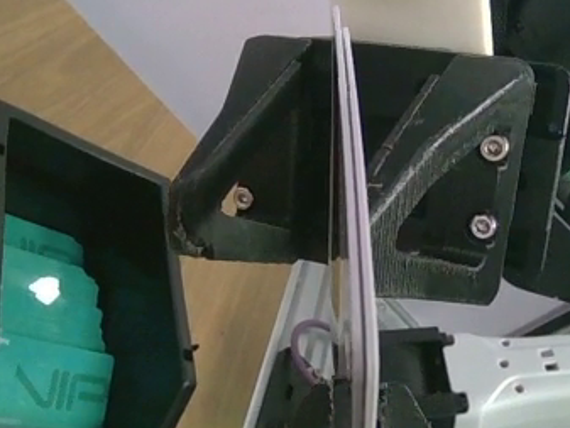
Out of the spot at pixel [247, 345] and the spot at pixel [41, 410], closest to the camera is the spot at pixel [41, 410].
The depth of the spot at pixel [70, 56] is 56.3 centimetres.
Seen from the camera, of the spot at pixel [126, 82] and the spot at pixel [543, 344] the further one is the spot at pixel [126, 82].
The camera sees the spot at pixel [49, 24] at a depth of 56.4 centimetres.
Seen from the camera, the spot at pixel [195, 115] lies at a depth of 69.5 centimetres.
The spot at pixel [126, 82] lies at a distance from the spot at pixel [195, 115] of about 10.3 centimetres.
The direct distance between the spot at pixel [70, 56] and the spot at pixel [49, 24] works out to 3.2 centimetres.
